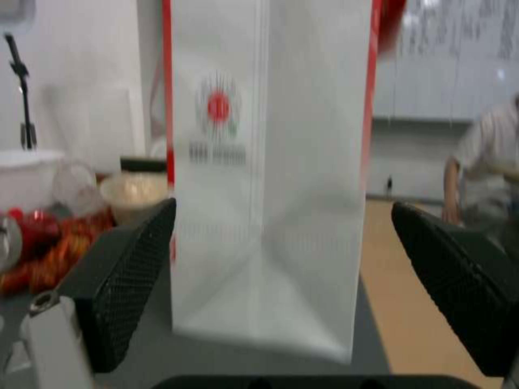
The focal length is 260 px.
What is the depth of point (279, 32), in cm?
22.9
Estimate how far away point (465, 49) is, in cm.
219.8
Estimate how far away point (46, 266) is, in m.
0.338
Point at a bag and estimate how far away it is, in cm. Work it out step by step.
Pixel: (270, 188)
Edge pixels: (174, 181), (364, 181)
Apparent span = 364 - 174 = 190 px
Real span ~ 17.8 cm
Distance from the camera = focal length * real span / apparent span = 260 * 17.8 / 190 = 24.4 cm
